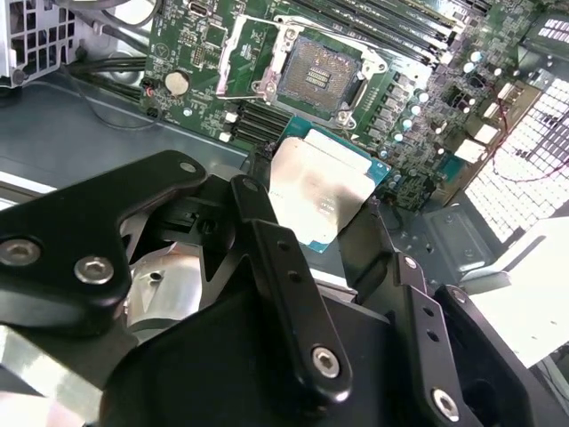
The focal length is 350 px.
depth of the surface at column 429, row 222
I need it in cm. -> It's roughly 31.9 cm from the lens.
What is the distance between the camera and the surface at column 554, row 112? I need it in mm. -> Around 259 mm.
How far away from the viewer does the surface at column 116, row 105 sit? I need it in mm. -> It's about 323 mm away.
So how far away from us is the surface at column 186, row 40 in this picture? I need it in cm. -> 29.2 cm, roughly.
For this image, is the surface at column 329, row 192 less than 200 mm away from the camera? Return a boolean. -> true
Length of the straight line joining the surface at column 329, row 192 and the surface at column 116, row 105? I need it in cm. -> ~26.3 cm
